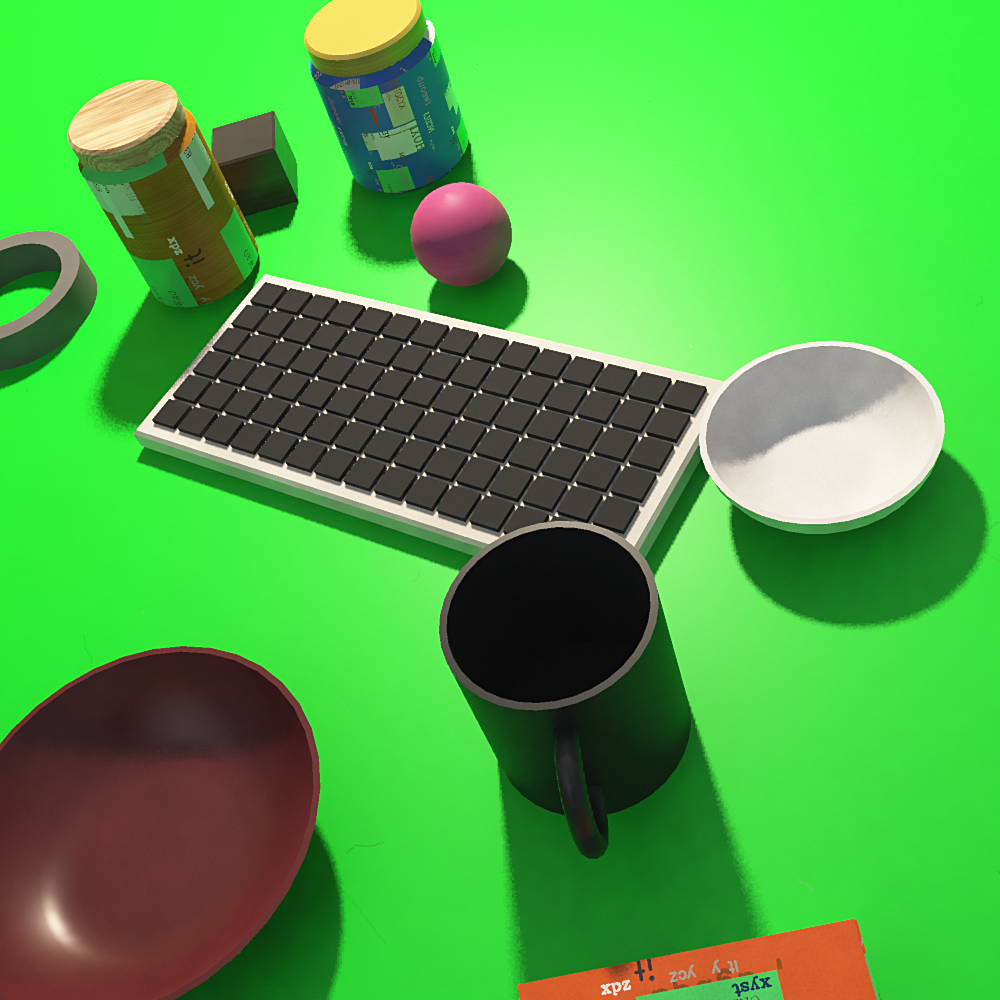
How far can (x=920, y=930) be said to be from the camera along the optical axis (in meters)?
0.499

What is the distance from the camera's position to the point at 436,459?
2.226 ft

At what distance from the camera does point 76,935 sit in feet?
1.892

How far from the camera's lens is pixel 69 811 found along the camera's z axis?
2.013 feet

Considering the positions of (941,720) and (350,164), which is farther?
(350,164)

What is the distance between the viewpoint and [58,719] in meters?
0.620

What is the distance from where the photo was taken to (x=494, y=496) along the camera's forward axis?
2.160 ft

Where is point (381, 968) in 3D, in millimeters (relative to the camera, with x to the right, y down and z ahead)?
(-47, 185, 541)

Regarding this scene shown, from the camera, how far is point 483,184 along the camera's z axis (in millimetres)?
832

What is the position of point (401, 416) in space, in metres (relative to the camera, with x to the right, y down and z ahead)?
(-0.051, -0.043, 0.703)

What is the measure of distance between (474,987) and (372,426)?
29.5 centimetres

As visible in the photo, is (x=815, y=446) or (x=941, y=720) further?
(x=815, y=446)

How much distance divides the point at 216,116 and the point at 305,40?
18.2 cm

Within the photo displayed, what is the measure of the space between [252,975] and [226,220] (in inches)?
17.12

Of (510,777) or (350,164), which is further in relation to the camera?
(350,164)

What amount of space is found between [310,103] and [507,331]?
0.305 metres

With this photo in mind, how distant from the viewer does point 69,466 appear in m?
0.767
